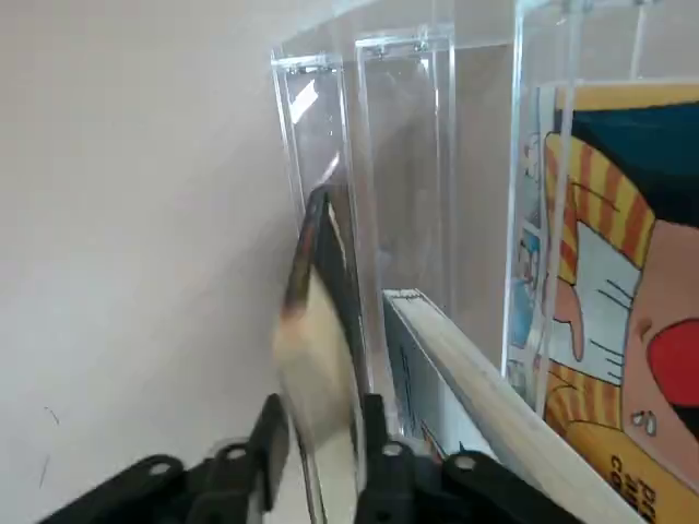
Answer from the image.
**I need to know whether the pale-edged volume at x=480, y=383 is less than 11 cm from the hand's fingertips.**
Yes.

